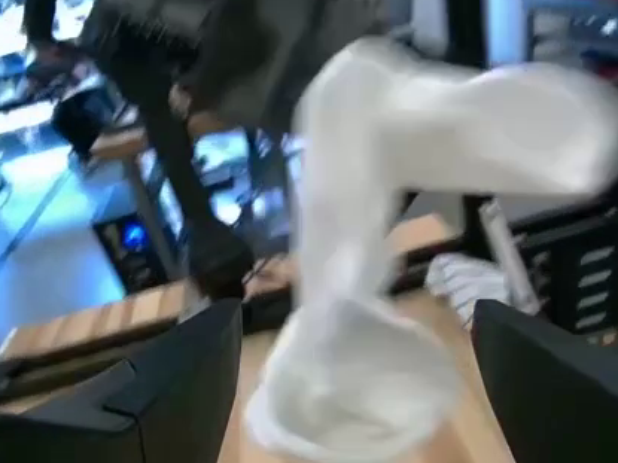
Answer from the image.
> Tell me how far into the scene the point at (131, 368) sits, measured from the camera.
around 7.1 centimeters
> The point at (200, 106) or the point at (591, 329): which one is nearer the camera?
the point at (200, 106)
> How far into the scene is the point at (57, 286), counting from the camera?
around 260.4 centimeters
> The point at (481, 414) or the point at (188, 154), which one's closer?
the point at (481, 414)
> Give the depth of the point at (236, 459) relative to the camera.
around 51.1 centimeters
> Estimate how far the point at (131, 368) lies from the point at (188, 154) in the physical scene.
around 53.4 centimeters
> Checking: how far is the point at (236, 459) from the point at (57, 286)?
around 245.3 centimeters
